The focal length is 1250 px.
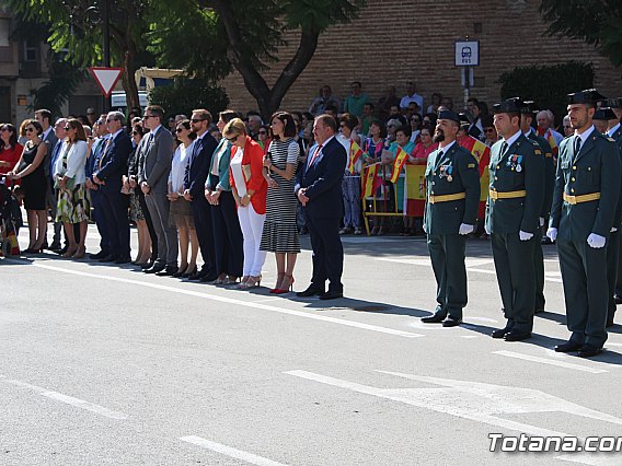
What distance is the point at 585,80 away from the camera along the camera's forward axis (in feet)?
88.5

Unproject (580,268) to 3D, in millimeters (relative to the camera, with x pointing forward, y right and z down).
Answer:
(10506, 2259, 298)

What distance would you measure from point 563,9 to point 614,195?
49.0ft

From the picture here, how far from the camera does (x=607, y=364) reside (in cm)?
991

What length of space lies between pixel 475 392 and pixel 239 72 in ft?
79.6

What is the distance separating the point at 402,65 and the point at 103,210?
16195mm

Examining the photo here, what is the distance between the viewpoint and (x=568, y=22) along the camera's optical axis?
80.5 feet

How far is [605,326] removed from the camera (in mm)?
10367

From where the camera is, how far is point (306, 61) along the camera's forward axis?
30.2m

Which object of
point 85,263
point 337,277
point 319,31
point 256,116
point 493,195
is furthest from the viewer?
point 319,31

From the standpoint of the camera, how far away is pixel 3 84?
73.3 m

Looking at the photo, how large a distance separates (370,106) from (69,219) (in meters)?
11.0

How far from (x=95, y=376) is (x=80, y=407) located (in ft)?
3.45

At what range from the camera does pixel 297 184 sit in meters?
14.1

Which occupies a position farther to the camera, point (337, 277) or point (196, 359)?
point (337, 277)

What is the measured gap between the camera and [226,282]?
15158 millimetres

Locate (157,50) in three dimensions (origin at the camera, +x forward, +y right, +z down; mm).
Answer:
(31789, -3904, -4627)

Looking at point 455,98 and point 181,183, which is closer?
point 181,183

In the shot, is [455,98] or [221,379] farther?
[455,98]

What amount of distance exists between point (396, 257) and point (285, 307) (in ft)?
16.3

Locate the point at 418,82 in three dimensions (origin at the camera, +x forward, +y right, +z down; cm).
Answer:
(3255, 280, -391)

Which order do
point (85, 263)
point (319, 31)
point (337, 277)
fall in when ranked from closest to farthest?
point (337, 277)
point (85, 263)
point (319, 31)

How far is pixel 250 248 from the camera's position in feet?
48.1
